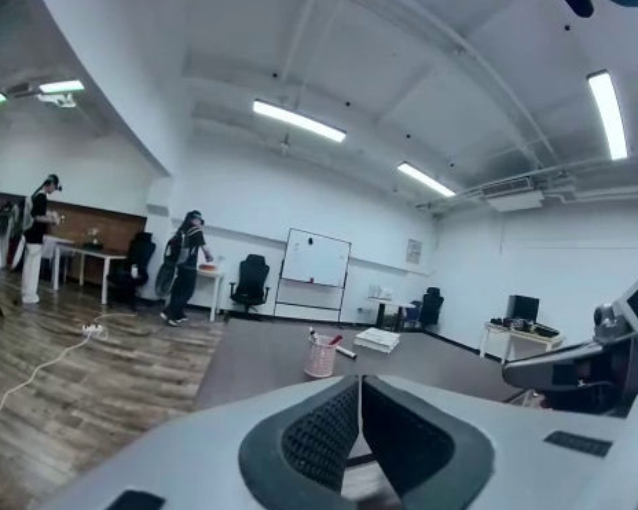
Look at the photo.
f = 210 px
farther target (the spot at pixel (345, 151), the spot at pixel (413, 85)): The spot at pixel (345, 151).
depth to the spot at pixel (451, 91): 1.9m.
true distance the spot at pixel (345, 151) to the spot at pixel (417, 158): 1.3m.
camera depth of the spot at pixel (495, 189): 2.6m.
